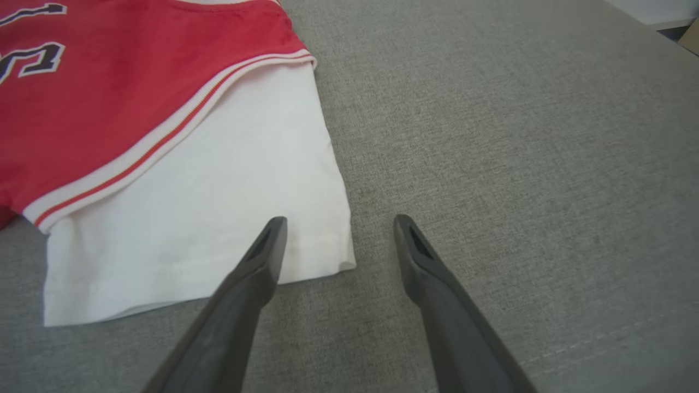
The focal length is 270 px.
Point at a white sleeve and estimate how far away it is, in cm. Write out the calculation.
Position in the image: (207, 207)
Edges: (64, 217), (336, 163)
Size in pixels = sqrt((336 - 64)**2 + (217 - 163)**2) = 277 px
Physical size ~ 12.6 cm
Depth = focal length * physical size / size in pixels = 270 * 12.6 / 277 = 12.3 cm
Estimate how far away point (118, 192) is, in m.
0.12
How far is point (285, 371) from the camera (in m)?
0.10
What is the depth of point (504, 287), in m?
0.11
